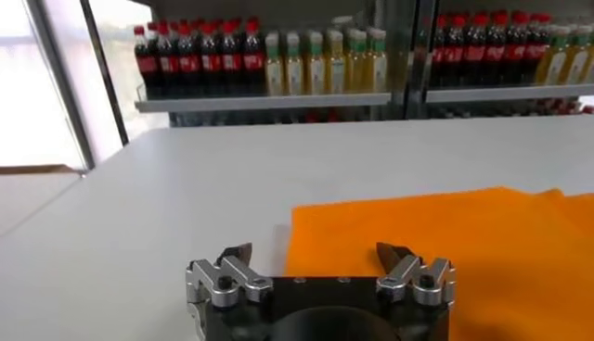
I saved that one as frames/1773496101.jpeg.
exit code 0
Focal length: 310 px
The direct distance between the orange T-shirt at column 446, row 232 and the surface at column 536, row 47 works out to 1.132m.
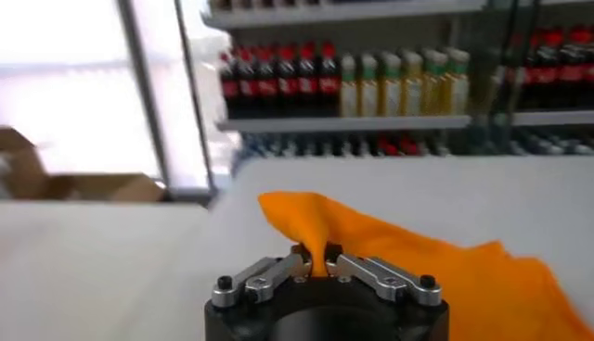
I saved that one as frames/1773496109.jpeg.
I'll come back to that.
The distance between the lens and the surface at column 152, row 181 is 2.038m.
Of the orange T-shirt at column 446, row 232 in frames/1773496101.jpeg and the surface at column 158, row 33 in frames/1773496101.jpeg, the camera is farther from the surface at column 158, row 33 in frames/1773496101.jpeg.
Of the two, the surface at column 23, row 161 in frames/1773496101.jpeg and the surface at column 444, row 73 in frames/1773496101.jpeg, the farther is the surface at column 23, row 161 in frames/1773496101.jpeg.
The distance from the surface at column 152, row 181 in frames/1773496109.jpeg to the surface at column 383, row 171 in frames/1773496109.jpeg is 1.884m.
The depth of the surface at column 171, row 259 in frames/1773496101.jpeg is 0.269m.
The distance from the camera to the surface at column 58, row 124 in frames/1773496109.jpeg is 1.992m.
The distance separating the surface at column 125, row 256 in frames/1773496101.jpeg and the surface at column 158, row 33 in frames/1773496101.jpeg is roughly 0.990m.
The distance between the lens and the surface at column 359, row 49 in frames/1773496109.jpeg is 1.289m.
